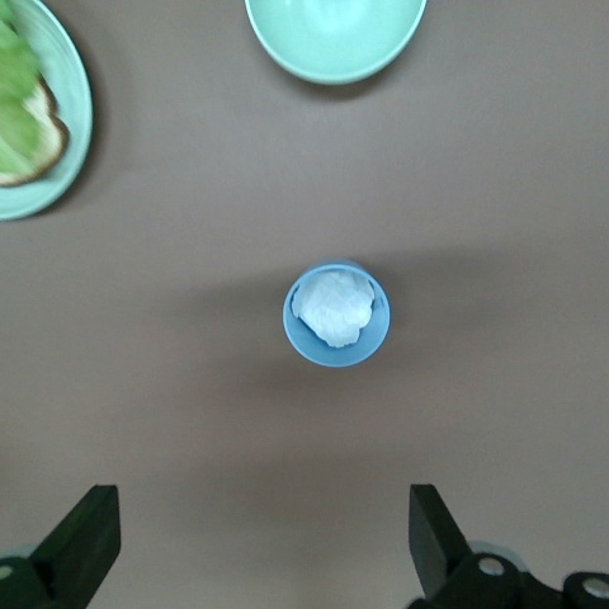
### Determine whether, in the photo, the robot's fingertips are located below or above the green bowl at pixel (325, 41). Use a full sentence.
In the photo, the robot's fingertips are below the green bowl at pixel (325, 41).

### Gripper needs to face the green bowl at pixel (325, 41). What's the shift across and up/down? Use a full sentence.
Move 33 mm to the right and 260 mm up to align with the green bowl at pixel (325, 41).

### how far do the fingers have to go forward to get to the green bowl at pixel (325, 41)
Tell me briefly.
259 mm from the fingertips.

